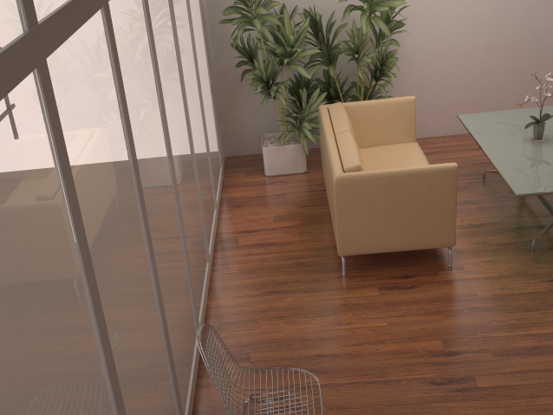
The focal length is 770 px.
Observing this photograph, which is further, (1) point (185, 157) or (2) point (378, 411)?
(1) point (185, 157)

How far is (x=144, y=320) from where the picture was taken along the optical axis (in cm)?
334

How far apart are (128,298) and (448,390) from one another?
2.21 metres

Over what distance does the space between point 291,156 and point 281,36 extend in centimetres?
119

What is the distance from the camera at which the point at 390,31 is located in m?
7.51

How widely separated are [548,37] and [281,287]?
4.17 metres

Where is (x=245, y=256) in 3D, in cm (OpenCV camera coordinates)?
(-25, 40, 621)

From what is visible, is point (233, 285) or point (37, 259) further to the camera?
point (233, 285)

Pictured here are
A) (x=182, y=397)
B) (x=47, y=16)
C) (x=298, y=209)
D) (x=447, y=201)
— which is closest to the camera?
(x=47, y=16)

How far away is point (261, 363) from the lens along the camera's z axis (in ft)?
15.8

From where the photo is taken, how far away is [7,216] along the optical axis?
6.06 ft

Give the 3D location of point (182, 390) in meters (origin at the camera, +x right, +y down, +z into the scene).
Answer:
(-0.52, 1.01, 4.17)

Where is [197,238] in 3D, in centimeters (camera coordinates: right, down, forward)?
(-56, 22, 538)

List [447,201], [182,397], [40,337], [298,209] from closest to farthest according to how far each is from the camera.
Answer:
[40,337] → [182,397] → [447,201] → [298,209]

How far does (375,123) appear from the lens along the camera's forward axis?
7056mm

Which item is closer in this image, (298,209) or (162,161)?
(162,161)

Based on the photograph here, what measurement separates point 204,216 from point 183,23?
1.44 meters

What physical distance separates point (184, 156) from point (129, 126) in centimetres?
172

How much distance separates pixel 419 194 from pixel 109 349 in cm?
332

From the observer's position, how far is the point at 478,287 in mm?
5463

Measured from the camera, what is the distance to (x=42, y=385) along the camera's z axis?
197 centimetres

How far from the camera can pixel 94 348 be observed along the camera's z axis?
2493 mm

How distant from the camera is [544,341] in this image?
4804 mm
